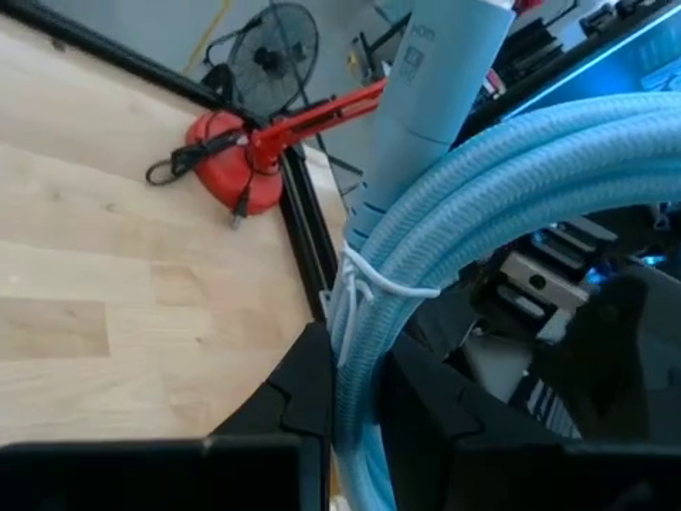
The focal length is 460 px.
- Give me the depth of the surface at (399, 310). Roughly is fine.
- 0.09 metres
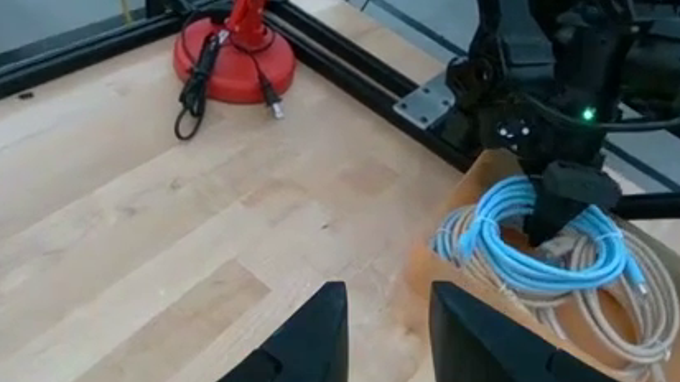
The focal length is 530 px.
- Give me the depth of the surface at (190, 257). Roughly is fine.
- 0.48 metres
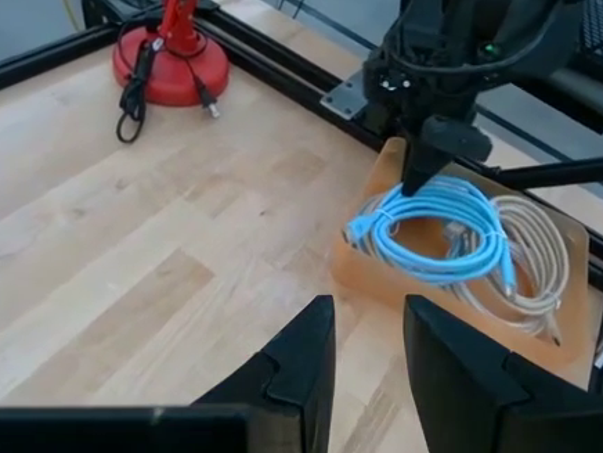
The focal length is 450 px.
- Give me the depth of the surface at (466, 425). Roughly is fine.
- 0.07 metres
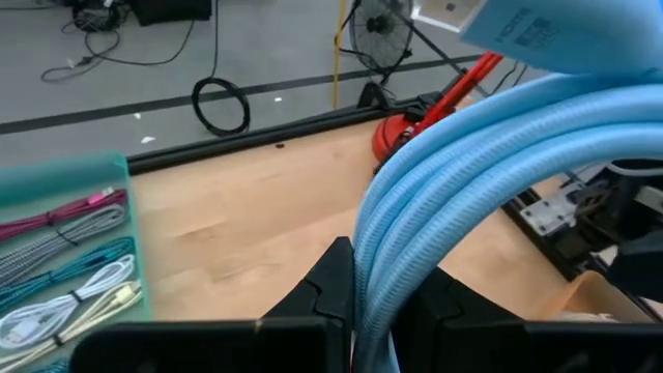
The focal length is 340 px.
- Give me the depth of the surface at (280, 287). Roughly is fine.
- 0.41 metres
